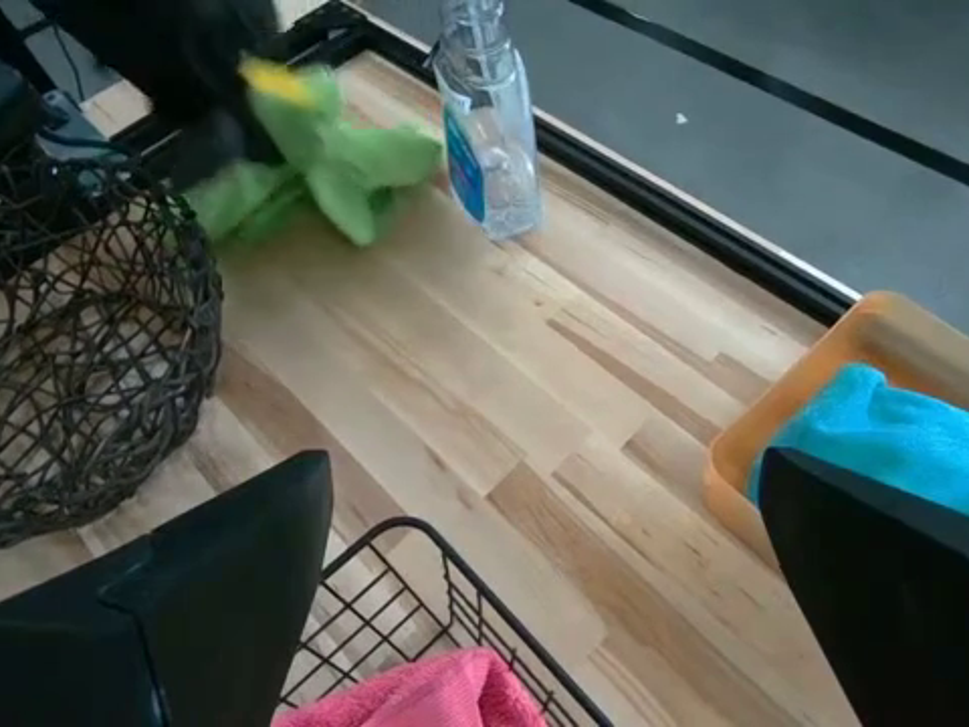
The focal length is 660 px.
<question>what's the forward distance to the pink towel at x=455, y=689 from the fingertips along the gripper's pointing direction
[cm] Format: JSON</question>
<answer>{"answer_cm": 14.7}</answer>
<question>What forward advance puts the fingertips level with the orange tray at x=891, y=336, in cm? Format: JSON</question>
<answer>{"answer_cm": 31.5}</answer>
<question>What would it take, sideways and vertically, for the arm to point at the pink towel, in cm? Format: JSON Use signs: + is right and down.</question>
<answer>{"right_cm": -3.1, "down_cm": 20.4}</answer>
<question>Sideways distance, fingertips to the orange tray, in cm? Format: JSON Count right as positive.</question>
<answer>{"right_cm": 24.9}</answer>
